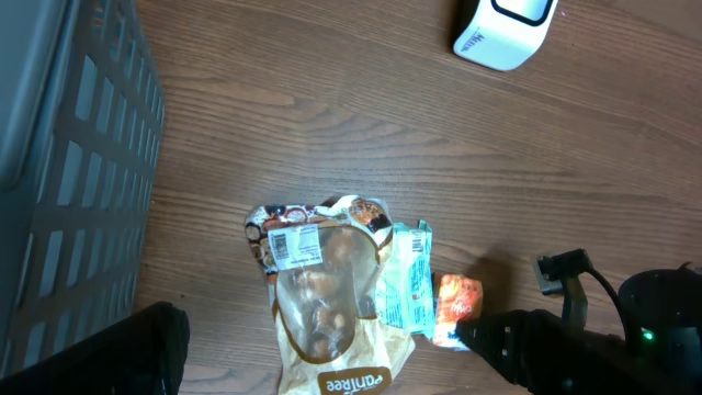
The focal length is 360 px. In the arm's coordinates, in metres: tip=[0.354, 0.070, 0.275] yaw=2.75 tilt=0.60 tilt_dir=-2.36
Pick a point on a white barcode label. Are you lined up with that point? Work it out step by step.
White barcode label: pixel (296, 250)
Spot straight below the gripper: (282, 257)
Offset right in the picture ≈ 0.013 m
Offset up in the picture ≈ 0.007 m
Picture right, in the arm's axes = (cos(yaw), sin(yaw)) = (cos(2.75), sin(2.75)) = (-0.924, 0.382)
Picture up, in the arm's axes = (-sin(yaw), cos(yaw)) = (-0.382, -0.924)
Move = offset right × picture right + offset up × picture up = 0.013 × (-0.924, 0.382) + 0.007 × (-0.382, -0.924) = (-0.015, -0.002) m
Goal = tip + move = (0.354, 0.070) + (-0.015, -0.002) = (0.339, 0.068) m
Distance to move = √((-0.015)² + (-0.002)²) = 0.015 m
Lined up (within 0.02 m)? 0.015 < 0.02, so yes
